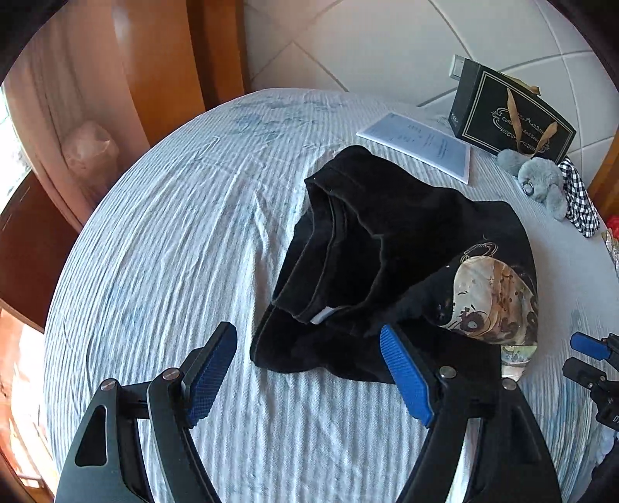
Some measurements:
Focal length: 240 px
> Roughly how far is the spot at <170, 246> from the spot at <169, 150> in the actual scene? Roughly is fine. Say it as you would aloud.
twenty-three centimetres
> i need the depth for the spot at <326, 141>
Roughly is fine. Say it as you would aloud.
thirty-two centimetres
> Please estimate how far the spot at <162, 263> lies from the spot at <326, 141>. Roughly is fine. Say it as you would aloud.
twenty-eight centimetres
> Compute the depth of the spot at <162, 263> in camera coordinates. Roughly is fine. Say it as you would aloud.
twenty-one centimetres
